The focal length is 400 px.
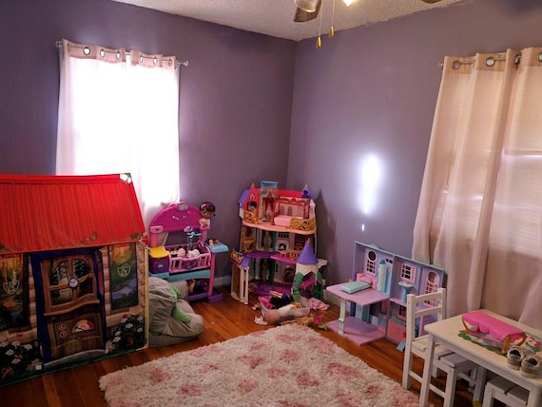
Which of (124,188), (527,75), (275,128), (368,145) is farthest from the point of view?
(275,128)

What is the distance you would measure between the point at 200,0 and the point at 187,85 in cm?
74

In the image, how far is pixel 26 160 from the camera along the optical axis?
8.97 ft

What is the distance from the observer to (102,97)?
2.92 meters

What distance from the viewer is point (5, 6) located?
2530 mm

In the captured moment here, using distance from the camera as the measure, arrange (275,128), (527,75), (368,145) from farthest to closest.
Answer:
(275,128) > (368,145) > (527,75)

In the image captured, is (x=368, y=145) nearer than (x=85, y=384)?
No

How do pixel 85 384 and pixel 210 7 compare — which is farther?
pixel 210 7

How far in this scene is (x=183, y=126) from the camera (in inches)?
135

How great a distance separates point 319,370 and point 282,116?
2403mm

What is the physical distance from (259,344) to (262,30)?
8.67ft

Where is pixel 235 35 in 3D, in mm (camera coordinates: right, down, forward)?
(-318, -1488, 3551)

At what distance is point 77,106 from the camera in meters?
2.83

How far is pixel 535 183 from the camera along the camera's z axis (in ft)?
7.43

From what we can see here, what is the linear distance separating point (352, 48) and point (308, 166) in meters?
1.12

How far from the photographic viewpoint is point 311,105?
12.5 feet

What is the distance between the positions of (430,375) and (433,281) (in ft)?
2.53

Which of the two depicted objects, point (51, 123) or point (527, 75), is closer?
point (527, 75)

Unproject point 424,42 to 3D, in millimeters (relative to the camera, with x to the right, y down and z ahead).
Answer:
(1069, -1124, 2831)

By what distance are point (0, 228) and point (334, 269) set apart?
260 centimetres

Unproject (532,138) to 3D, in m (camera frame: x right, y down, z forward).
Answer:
(1.45, -0.36, 2.27)

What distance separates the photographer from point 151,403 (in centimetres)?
216

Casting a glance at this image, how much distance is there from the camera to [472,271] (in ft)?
8.17
